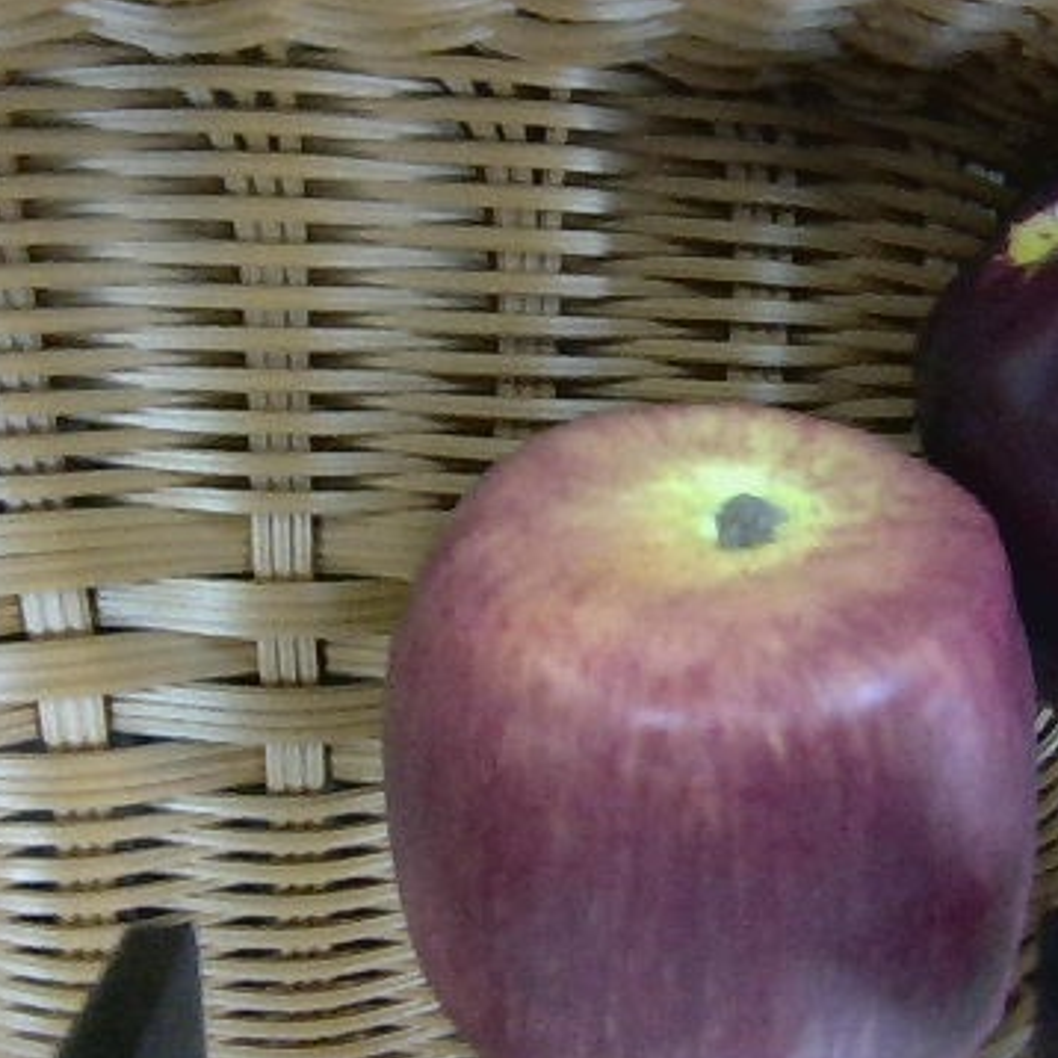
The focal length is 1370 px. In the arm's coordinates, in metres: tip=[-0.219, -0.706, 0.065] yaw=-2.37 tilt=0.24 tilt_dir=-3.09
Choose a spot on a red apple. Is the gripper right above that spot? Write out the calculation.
Red apple: pixel (710, 719)
Going straight down, the gripper lands at: (612, 956)
Error right in the image: about 0.004 m
Error up in the image: about 0.039 m
Image right, in the arm's axes = (cos(yaw), sin(yaw)) = (cos(-2.37), sin(-2.37)) = (-0.717, -0.697)
Image up, in the arm's axes = (-sin(yaw), cos(yaw)) = (0.697, -0.717)
Move = error right * image right + error up * image up = 0.004 * (-0.717, -0.697) + 0.039 * (0.697, -0.717) = (0.024, -0.031) m
Goal = tip + move = (-0.219, -0.706) + (0.024, -0.031) = (-0.195, -0.737) m
Distance to move = sqrt(0.024^2 + (-0.031)^2) = 0.039 m
Lined up (within 0.02 m)? 0.039 >= 0.02, so no
